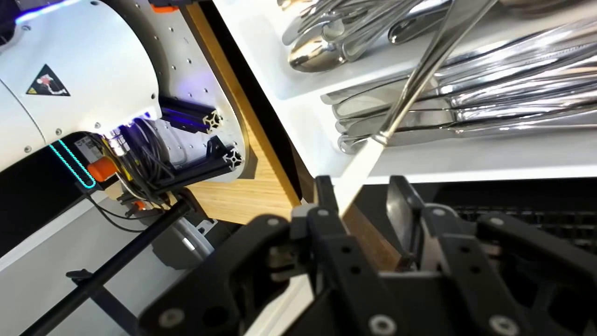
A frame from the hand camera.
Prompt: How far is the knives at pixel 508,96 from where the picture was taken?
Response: ~9.4 inches

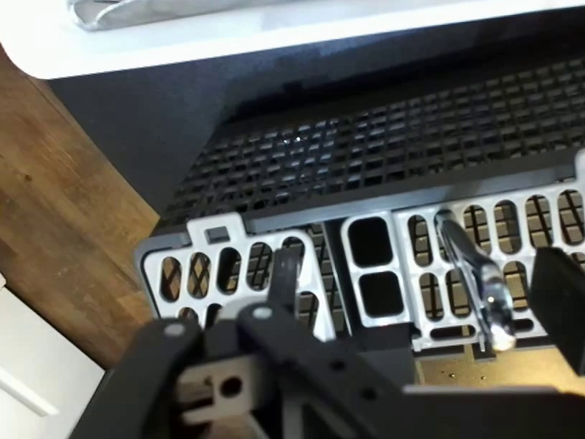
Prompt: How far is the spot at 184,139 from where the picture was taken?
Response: ~14.7 inches

